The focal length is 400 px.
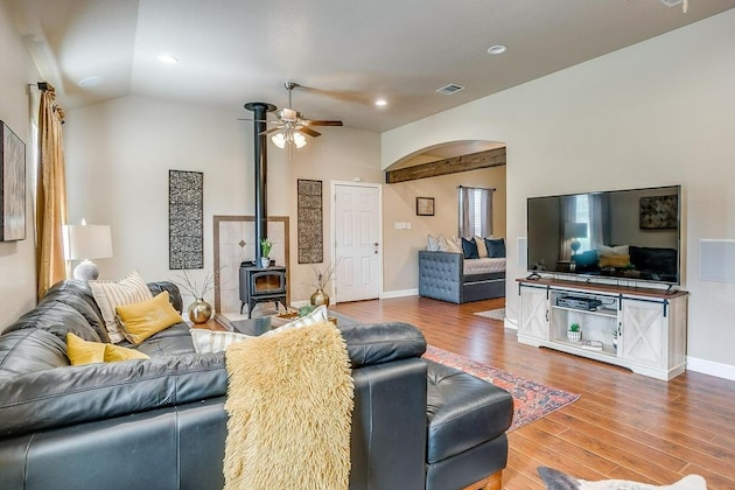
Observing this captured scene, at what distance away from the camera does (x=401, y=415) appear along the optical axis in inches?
59.0

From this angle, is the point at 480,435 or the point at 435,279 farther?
the point at 435,279

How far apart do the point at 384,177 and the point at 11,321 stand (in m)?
5.67

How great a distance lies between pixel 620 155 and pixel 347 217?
13.4ft

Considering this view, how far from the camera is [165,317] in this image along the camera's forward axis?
10.8 ft

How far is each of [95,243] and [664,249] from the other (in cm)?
497

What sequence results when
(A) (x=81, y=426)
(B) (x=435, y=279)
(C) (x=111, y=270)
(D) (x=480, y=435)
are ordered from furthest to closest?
(B) (x=435, y=279), (C) (x=111, y=270), (D) (x=480, y=435), (A) (x=81, y=426)

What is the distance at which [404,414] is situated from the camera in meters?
1.50

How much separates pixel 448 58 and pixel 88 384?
13.0ft

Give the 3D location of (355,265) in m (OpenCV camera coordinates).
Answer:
(-0.21, 0.36, 6.91)

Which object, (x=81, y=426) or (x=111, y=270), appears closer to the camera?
(x=81, y=426)

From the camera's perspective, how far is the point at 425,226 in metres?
7.75

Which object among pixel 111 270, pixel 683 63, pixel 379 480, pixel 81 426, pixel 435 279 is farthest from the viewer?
pixel 435 279

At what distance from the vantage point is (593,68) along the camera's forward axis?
160 inches

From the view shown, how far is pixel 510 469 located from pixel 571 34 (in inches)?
138

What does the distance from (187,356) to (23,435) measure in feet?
1.36

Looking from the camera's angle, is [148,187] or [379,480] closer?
[379,480]

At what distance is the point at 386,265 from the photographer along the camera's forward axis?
7231mm

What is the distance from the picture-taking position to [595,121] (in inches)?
160

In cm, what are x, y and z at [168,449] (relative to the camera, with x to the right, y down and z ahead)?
(-55, 57, 111)

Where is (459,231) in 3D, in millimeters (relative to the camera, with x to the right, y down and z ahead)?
(1952, -284, 8470)

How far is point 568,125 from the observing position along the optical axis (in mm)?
4304

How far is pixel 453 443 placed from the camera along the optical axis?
5.47 ft
